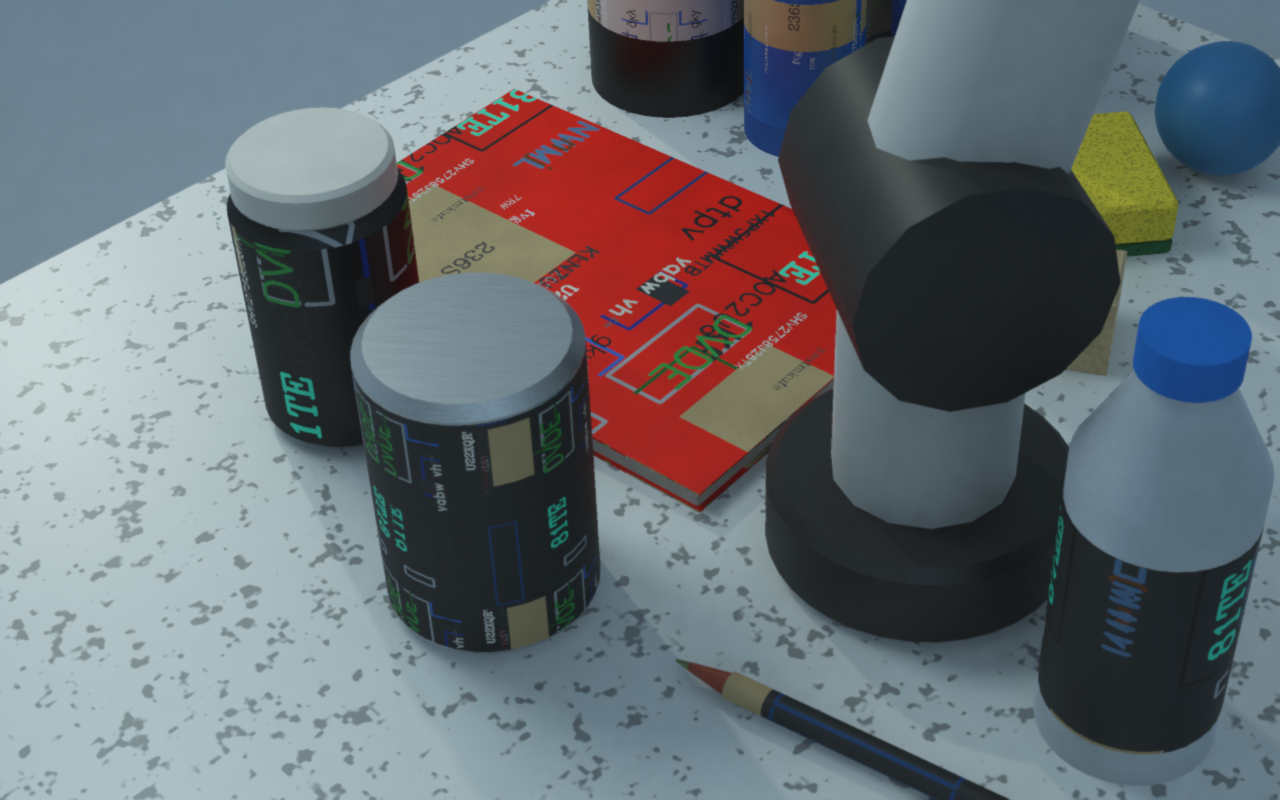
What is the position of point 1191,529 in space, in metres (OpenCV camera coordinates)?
(0.152, 0.036, 0.560)

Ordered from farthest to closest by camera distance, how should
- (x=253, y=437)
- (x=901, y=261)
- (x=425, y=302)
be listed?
(x=253, y=437) > (x=425, y=302) > (x=901, y=261)

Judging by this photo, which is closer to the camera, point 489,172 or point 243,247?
point 243,247

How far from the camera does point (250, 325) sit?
2.439ft

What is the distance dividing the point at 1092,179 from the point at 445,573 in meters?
0.342

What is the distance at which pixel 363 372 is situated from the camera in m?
0.627

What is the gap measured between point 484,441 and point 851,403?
12.3 centimetres

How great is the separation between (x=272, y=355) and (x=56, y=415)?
0.105 m

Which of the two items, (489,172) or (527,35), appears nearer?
(489,172)

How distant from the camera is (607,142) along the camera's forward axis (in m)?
0.900

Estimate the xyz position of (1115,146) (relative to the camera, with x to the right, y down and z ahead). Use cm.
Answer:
(20.0, -10.7, 85.5)

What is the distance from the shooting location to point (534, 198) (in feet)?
2.849

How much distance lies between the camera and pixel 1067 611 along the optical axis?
1.986 feet

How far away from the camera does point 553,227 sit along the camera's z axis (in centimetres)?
85.2

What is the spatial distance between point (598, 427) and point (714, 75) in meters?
0.235

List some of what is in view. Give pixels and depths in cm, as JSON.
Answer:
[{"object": "jar", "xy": [316, 257], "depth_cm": 70.0}, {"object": "book", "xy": [642, 281], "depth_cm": 82.1}]

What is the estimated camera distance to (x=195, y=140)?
105.21 inches

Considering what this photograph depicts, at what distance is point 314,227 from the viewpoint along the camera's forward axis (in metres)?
0.695
